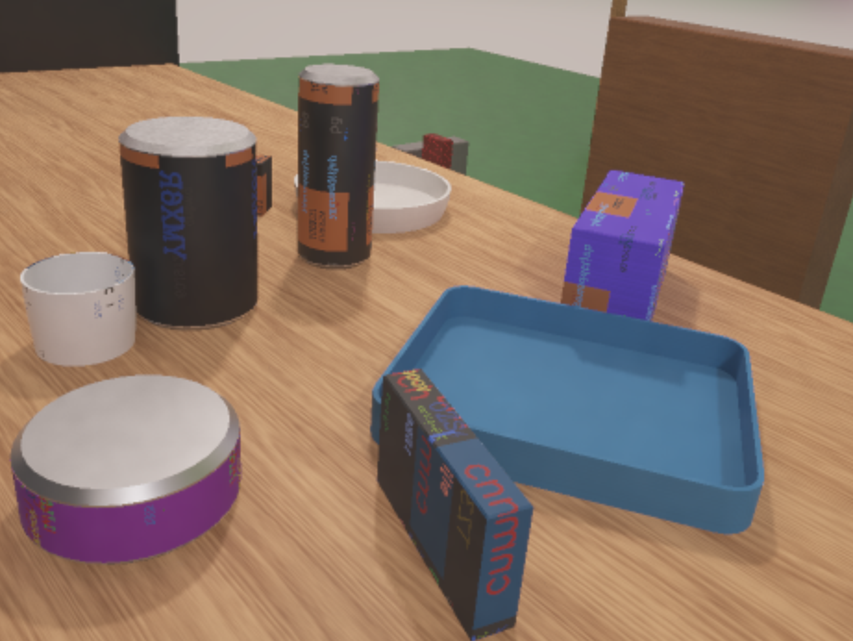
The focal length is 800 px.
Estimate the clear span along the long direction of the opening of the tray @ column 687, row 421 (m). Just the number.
0.174
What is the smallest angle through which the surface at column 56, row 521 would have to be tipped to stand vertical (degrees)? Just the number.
0
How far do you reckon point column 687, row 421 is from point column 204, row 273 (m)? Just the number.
0.274
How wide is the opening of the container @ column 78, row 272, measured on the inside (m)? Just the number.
0.052
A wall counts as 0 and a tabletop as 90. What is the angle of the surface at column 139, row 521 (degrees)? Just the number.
0
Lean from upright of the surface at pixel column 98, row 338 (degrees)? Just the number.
4
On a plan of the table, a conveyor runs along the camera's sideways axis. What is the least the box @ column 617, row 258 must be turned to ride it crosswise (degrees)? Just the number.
19
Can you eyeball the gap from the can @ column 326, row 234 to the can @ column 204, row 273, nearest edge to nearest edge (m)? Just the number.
0.053
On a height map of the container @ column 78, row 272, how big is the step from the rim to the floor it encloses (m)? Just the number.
0.039
